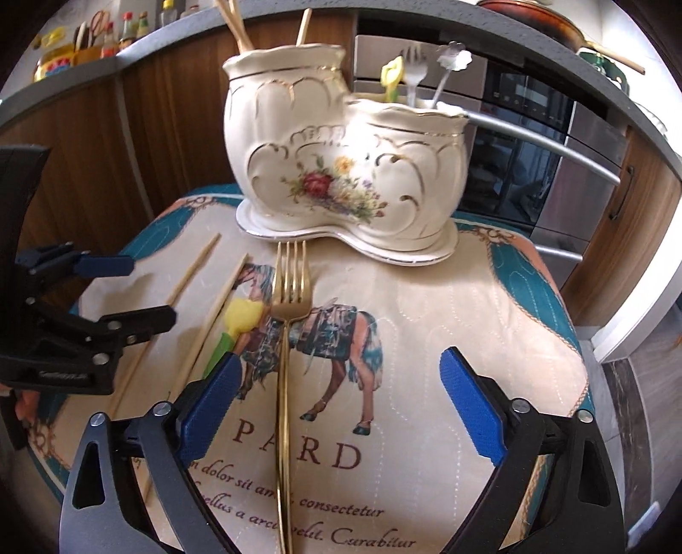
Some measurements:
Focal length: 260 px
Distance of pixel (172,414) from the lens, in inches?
2.4 inches.

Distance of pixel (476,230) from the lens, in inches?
9.0 inches.

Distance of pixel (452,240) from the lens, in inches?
7.3 inches.

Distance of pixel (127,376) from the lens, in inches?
4.7 inches.

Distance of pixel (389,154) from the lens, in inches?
4.9 inches.

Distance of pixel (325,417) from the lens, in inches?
4.6 inches.

